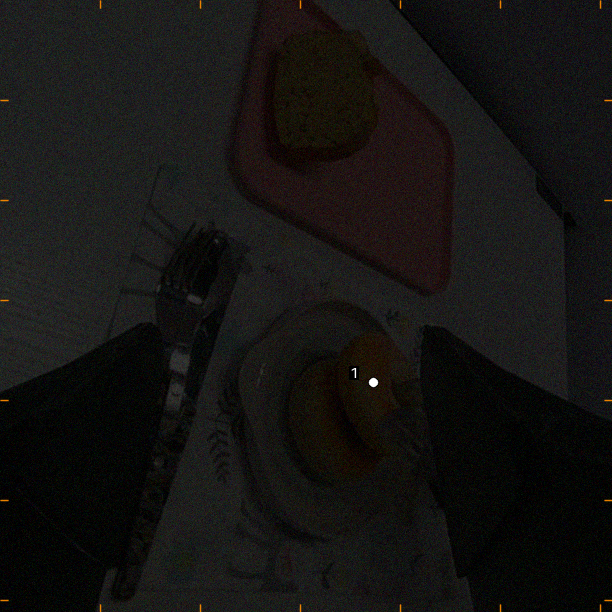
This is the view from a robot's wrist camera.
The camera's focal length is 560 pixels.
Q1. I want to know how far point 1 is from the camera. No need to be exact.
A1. Close to 15 inches.

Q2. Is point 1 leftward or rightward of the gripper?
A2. Right.

